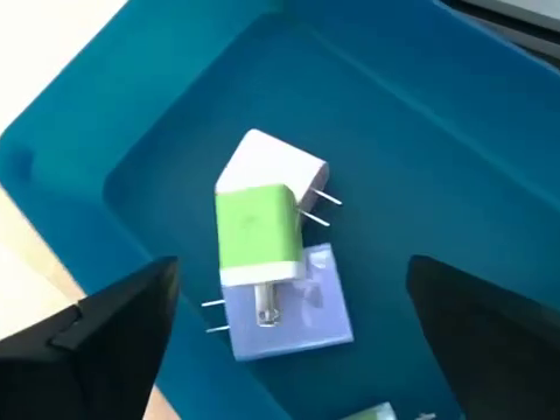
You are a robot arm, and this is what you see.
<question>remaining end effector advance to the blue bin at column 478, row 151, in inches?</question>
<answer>Approx. 3.9 in.</answer>
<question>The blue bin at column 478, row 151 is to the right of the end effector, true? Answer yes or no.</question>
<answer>Yes.</answer>
